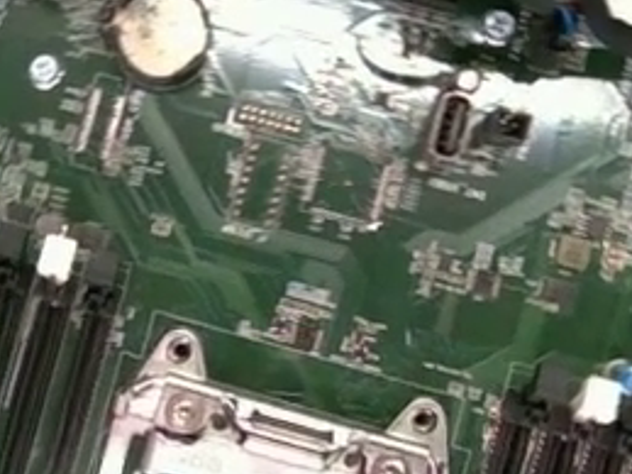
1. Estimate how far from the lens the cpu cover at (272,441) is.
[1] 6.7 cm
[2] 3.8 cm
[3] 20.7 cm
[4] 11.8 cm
[3] 20.7 cm
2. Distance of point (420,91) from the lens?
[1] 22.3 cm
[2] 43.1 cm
[1] 22.3 cm
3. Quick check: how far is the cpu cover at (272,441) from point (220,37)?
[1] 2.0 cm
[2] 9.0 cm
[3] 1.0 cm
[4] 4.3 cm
[2] 9.0 cm
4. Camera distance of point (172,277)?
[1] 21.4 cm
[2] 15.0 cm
[1] 21.4 cm
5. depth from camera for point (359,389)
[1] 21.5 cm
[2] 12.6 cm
[1] 21.5 cm
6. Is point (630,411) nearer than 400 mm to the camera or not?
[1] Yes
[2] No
[1] Yes
